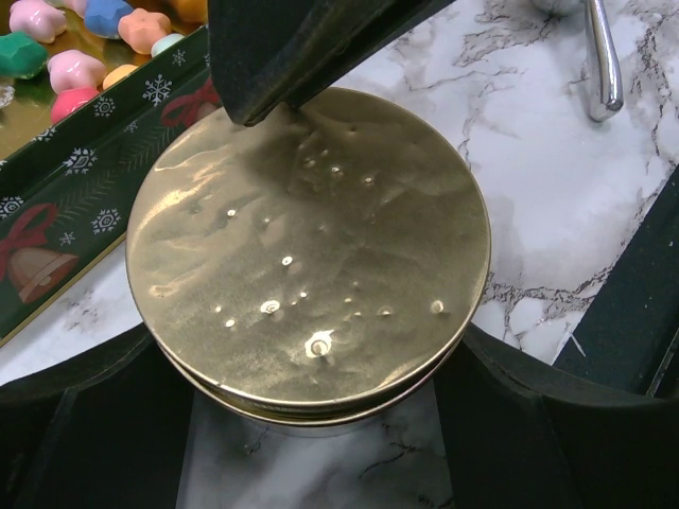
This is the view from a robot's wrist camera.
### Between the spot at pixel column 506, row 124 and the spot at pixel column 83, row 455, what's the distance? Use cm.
~20.5 centimetres

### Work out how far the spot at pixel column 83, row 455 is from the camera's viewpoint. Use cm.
~6.7 centimetres

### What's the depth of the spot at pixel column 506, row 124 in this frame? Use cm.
~20.0 centimetres

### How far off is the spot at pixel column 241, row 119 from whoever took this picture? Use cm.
~8.9 centimetres

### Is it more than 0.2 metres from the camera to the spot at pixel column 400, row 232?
no

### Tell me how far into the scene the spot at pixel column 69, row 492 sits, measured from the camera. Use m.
~0.067 metres

